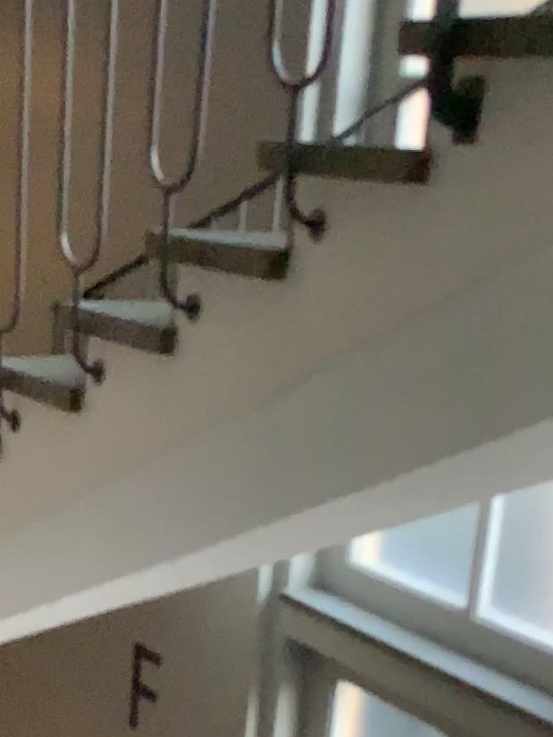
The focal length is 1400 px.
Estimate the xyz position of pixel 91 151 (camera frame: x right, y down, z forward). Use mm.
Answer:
(-335, -391, 2570)

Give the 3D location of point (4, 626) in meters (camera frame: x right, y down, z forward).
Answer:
(-0.70, 0.66, 3.53)

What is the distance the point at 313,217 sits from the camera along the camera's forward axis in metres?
2.24

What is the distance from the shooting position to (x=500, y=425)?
2412 millimetres

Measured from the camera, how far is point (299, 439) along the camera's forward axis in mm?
2474

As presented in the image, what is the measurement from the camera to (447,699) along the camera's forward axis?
15.3 ft

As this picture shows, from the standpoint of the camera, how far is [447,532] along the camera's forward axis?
15.4 feet

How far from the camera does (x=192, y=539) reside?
119 inches

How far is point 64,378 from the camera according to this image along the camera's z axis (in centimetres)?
277

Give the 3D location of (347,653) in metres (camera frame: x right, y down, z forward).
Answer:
(0.25, 1.00, 4.87)

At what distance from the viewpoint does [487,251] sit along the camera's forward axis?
192 cm

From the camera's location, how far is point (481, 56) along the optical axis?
6.31 feet
